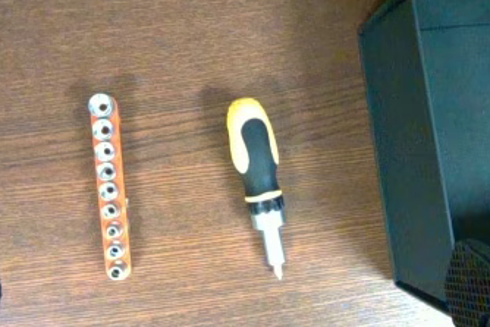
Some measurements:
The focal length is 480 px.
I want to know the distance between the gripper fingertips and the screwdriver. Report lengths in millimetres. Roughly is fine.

208

